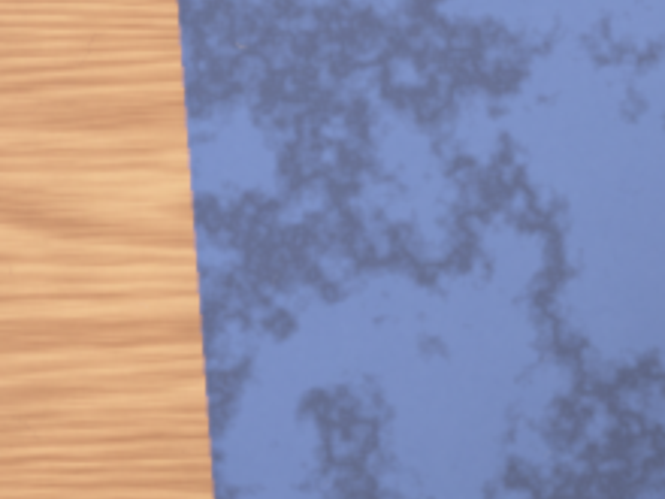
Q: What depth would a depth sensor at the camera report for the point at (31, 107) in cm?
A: Maybe 33 centimeters.
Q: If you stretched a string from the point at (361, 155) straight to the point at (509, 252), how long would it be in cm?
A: Estimated: 5 centimeters.
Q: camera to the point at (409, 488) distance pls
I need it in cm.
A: It's roughly 32 centimeters from the lens.
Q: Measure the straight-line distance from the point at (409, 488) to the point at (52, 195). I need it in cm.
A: 12 centimeters
